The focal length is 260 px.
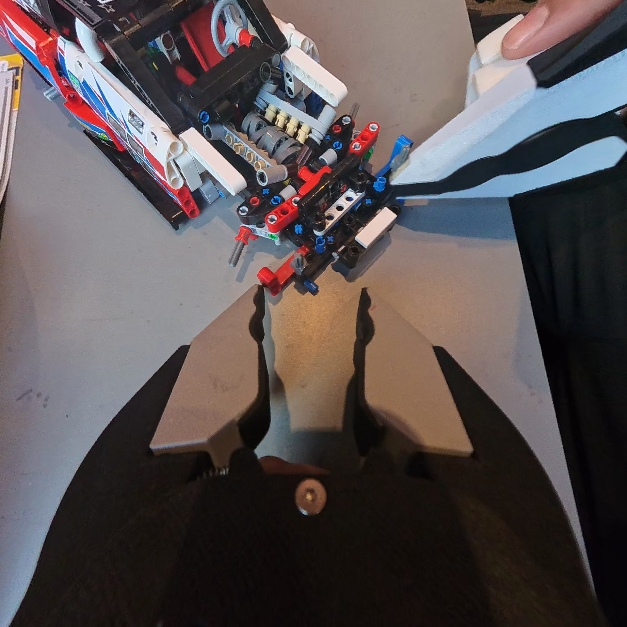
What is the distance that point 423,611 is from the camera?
0.124ft

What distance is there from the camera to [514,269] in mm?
157

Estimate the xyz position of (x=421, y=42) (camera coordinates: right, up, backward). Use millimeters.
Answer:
(83, 207, -201)

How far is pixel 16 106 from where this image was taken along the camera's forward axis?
0.190 metres

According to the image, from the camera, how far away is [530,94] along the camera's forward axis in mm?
97

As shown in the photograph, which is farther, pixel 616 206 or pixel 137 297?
pixel 616 206

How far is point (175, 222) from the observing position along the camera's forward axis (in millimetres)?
160

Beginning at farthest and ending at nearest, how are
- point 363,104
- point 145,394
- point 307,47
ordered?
point 363,104 > point 307,47 > point 145,394

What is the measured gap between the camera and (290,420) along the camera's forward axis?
0.139 m

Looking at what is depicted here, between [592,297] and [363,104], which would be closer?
[363,104]

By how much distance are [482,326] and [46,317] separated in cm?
25.2

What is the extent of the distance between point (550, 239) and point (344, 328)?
0.281 m

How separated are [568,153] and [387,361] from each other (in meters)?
0.132

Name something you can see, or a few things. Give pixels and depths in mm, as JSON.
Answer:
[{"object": "grey table", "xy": [102, 305], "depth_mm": 155}, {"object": "lego car", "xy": [190, 112], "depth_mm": 127}]

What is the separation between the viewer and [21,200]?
172mm

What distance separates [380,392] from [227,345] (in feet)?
0.176

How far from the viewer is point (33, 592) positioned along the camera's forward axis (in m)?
0.042

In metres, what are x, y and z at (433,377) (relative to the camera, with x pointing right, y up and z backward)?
(0.036, -0.020, -0.080)
